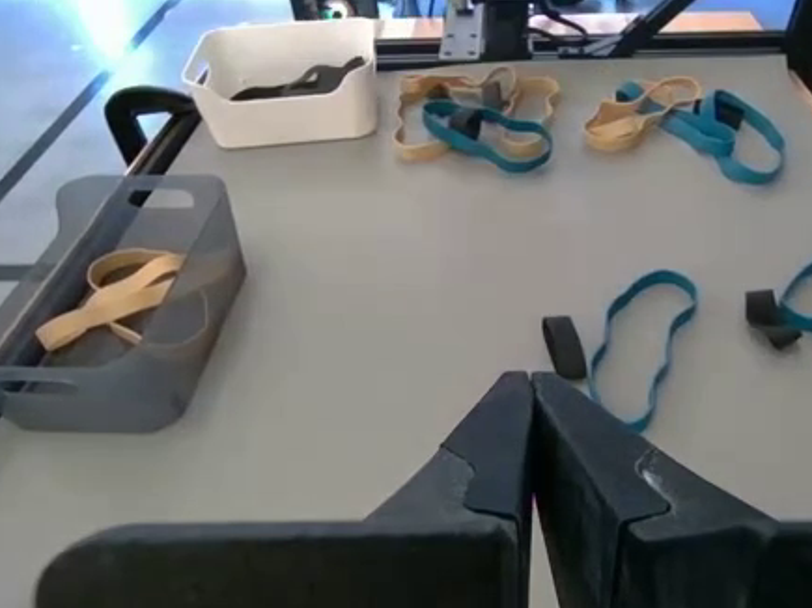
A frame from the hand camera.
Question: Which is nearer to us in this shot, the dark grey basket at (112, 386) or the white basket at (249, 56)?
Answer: dark grey basket

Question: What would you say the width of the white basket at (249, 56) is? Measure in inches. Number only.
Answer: 7.2

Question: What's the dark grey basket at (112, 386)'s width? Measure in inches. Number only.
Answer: 8.4

